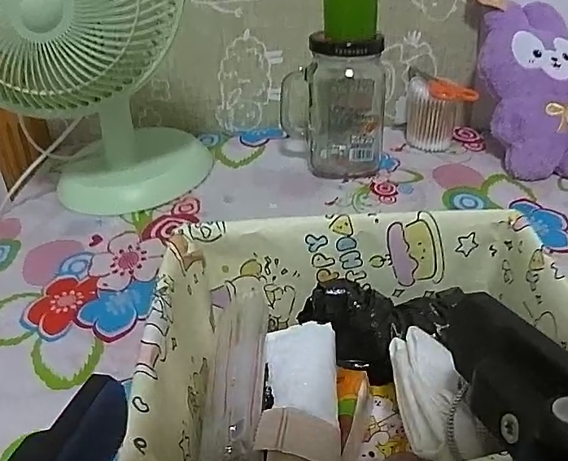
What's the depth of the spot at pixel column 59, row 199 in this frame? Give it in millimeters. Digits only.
507
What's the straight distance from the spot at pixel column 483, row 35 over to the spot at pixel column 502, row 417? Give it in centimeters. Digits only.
60.0
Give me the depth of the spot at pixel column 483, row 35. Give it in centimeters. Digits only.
56.1
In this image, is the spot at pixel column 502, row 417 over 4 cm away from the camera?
yes
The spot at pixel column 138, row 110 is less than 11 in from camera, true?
no
